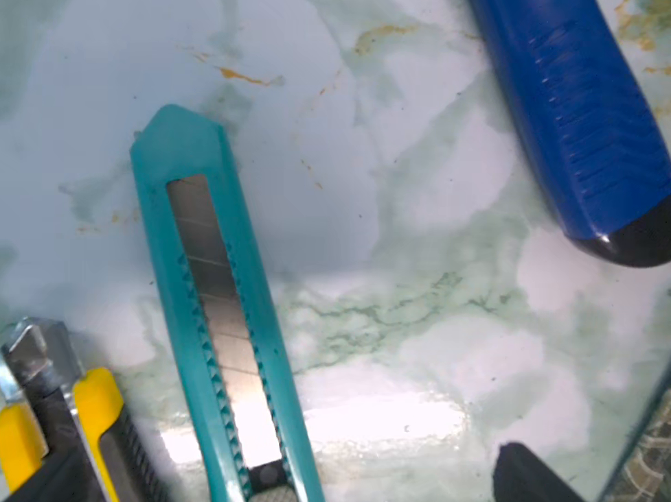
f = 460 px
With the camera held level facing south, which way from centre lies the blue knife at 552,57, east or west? West.
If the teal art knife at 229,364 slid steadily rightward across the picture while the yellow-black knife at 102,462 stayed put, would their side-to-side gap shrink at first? No.
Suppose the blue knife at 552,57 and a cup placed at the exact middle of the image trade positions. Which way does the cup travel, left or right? Right.
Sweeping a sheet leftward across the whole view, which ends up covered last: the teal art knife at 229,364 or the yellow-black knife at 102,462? The yellow-black knife.
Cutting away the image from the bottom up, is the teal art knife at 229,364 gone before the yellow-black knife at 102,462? No.
